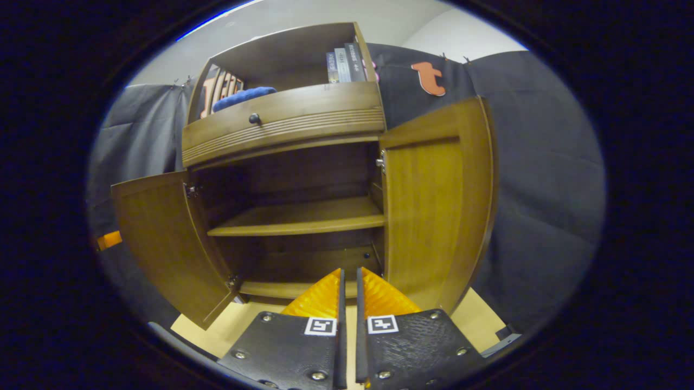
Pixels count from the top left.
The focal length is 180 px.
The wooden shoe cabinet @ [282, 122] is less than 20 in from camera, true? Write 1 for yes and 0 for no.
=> 1
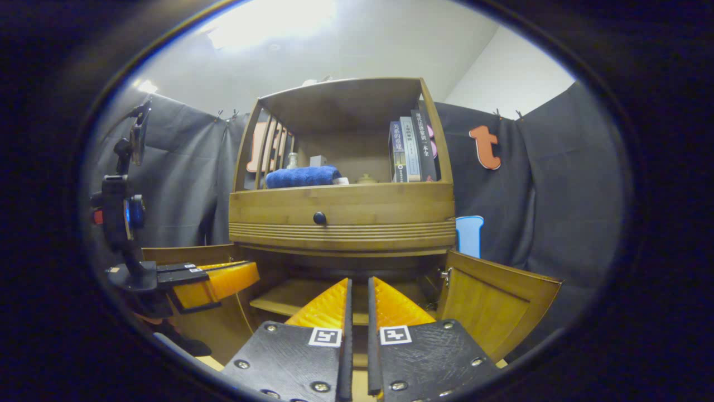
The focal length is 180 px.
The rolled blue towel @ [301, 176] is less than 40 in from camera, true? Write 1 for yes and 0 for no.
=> 1
